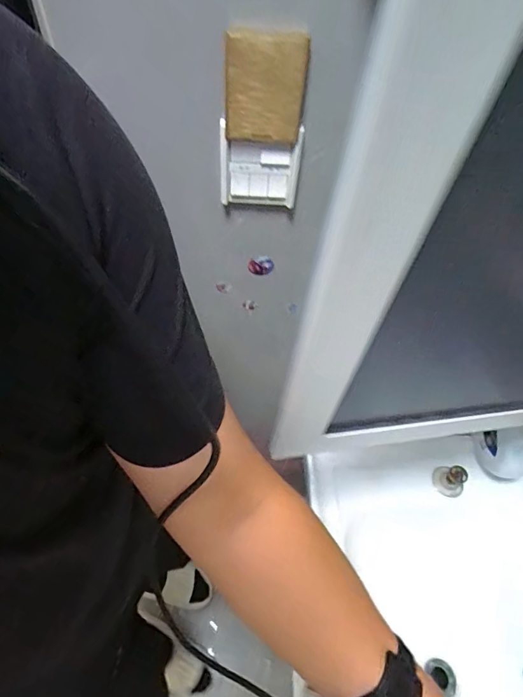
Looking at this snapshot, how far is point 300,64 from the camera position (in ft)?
1.216

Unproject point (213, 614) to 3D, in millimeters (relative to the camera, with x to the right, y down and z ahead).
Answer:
(-150, 827, 1283)

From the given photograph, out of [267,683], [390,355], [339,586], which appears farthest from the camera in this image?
[267,683]

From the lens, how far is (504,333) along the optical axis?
0.631 metres

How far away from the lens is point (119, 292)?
262 millimetres

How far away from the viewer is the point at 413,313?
68.5 centimetres

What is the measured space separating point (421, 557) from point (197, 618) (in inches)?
29.26

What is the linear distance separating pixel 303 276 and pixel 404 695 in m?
0.482

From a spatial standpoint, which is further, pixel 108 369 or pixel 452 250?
pixel 452 250

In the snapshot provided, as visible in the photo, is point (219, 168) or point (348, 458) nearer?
point (219, 168)

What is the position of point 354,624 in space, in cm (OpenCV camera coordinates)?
(7.0, 21.0, 31.3)

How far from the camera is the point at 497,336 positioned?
2.110 ft

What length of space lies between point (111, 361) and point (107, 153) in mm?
136

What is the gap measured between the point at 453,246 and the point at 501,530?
23.50 inches

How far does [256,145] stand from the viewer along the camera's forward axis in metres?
0.429

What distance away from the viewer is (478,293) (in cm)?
58.8

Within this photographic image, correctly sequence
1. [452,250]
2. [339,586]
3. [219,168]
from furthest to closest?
[452,250] → [219,168] → [339,586]

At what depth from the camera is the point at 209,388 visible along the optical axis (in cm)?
27.7

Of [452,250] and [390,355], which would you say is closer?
[452,250]

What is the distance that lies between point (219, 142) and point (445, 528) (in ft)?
2.670

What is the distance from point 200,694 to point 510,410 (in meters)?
1.214

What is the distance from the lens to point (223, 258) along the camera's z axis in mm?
580

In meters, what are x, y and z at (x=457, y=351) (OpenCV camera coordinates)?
(0.338, 0.006, 0.710)
